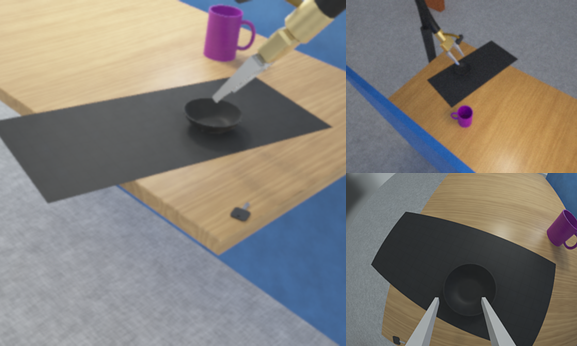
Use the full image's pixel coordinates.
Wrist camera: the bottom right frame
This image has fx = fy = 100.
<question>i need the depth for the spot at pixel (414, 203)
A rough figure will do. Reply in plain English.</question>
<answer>The distance between the lens and the spot at pixel (414, 203) is 1.64 metres.</answer>
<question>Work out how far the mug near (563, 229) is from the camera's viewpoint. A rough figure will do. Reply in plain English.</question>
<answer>The distance from the camera to the mug near (563, 229) is 0.19 metres.</answer>
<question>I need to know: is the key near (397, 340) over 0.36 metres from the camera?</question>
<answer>No</answer>
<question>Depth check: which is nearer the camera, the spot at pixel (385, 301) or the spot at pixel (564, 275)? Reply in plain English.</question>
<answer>Comparing how far the spot at pixel (385, 301) and the spot at pixel (564, 275) are from the camera, the nearer is the spot at pixel (564, 275).</answer>
